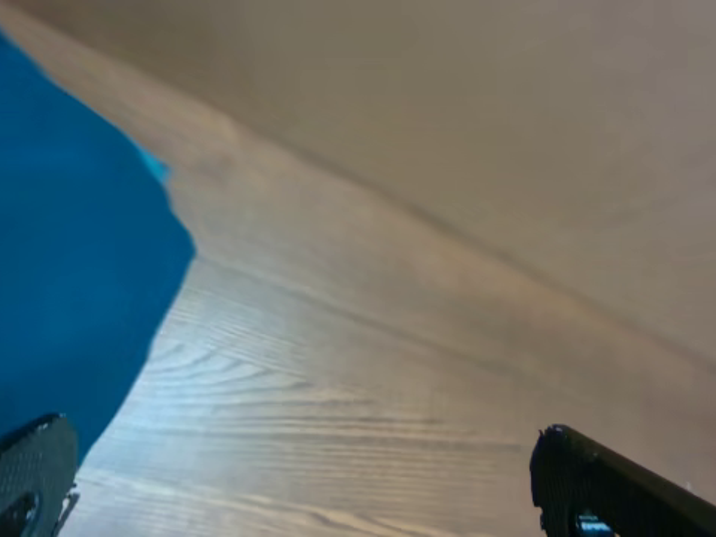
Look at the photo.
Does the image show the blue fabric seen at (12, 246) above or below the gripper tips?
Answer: above
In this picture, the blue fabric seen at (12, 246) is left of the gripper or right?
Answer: left
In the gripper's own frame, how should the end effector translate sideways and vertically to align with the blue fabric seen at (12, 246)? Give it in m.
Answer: 0.174 m to the left and 0.040 m down
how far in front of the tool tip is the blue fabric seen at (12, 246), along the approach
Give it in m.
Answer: 0.190 m
